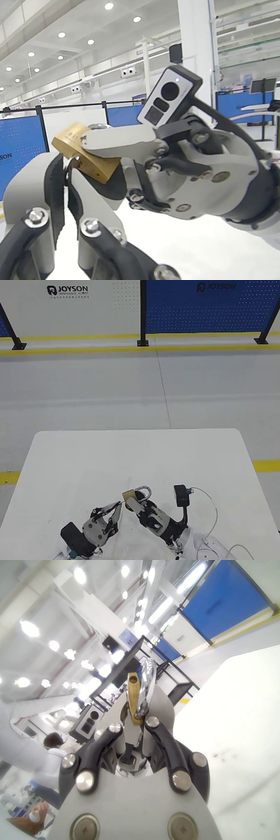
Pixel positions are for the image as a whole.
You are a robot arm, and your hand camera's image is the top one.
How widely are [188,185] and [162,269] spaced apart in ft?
0.32

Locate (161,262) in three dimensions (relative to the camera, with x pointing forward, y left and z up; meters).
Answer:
(0.395, -0.046, -0.233)

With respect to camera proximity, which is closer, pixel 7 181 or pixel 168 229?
pixel 168 229

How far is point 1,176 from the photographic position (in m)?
1.94

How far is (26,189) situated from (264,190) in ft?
0.58

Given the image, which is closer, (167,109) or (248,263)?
(167,109)

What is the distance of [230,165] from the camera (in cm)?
15.8

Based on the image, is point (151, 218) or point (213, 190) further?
point (151, 218)

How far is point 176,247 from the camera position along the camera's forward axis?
1.459 ft

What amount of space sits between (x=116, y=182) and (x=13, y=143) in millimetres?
2411

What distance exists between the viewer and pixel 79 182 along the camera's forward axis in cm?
10.8

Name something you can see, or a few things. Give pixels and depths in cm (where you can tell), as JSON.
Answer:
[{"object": "brass lock", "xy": [69, 141], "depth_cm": 14.0}, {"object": "small dark key", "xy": [69, 170]}]

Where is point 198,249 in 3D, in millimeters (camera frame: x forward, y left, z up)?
(437, -119, -219)

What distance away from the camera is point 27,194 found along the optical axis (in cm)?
8.5

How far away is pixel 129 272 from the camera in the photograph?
0.06 m

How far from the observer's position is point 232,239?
46.9 centimetres

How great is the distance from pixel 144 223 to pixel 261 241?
0.24 m

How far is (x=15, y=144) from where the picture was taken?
2135 mm
